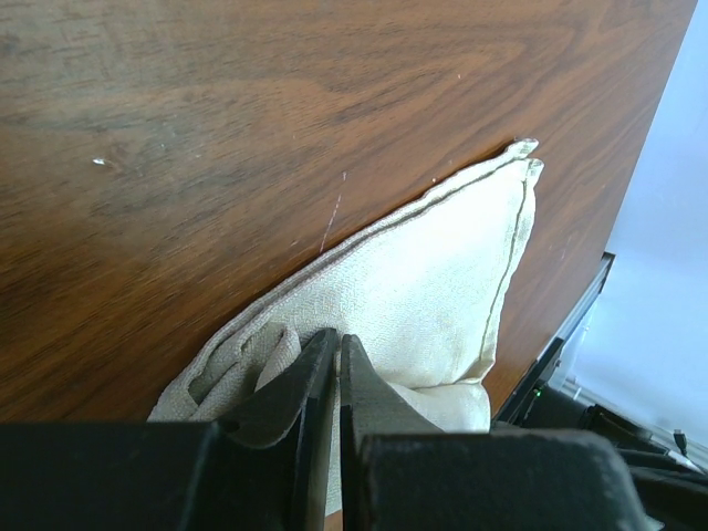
Operator: Tell me how far into the scene the surface at (29, 487) sits, measured from the camera. Answer in centimeters.
Robot: Approx. 3.1 cm.
Operator: how about the surface at (198, 176), is it farther than 20 cm from the camera
(Y/N)
Robot: N.
Operator: the depth at the surface at (457, 200) (centimeters)?
Robot: Approx. 18.4 cm.
Operator: Tell me the depth offset from the surface at (639, 79) to the surface at (658, 114). Answer in centimeters.
Robot: Approx. 16.8 cm.
Operator: How far away from the viewer does the surface at (382, 283) sit (centimeters)?
Robot: Approx. 16.5 cm.
Operator: How far does the surface at (467, 47) lie from the point of view of this shot (centimeters)?
Robot: Approx. 14.9 cm.
Operator: Tell me how far it is between the surface at (382, 283) and the surface at (29, 487). Answer in centimeters.
Robot: Approx. 13.8 cm.
Operator: Please determine how far apart the surface at (658, 114) and the surface at (467, 47) are. Answer in centimeters.
Robot: Approx. 52.3 cm.
